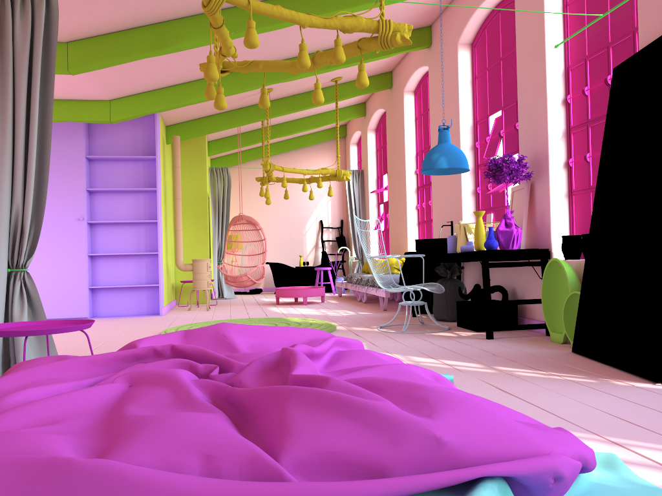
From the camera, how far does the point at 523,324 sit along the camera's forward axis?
5292mm

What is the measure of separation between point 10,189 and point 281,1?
343 cm

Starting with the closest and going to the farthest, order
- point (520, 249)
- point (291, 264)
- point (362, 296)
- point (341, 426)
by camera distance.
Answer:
point (341, 426) < point (520, 249) < point (362, 296) < point (291, 264)

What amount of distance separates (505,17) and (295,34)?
251 centimetres

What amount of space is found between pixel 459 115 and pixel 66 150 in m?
5.49

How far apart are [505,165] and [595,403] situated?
301 cm

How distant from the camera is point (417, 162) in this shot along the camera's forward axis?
969 centimetres

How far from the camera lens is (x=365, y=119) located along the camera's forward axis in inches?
487

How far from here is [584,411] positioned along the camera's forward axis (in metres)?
2.77

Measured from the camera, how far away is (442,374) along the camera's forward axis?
3.73m

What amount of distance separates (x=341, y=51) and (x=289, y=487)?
350 cm

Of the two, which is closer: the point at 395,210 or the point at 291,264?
the point at 395,210

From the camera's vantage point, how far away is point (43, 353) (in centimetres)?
379

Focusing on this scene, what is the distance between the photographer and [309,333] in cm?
270

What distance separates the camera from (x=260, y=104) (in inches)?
192

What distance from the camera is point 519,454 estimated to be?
4.63 ft

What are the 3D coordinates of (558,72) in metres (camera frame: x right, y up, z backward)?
(2.16, 1.72, -5.42)

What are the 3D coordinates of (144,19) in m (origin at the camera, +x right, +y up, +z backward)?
(-1.80, 2.27, -5.54)

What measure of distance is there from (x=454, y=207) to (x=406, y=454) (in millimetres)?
6608

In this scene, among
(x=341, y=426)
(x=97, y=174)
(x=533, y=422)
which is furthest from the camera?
(x=97, y=174)

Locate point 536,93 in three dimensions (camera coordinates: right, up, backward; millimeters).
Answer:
(1999, 1567, -5565)

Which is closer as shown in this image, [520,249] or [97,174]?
[520,249]
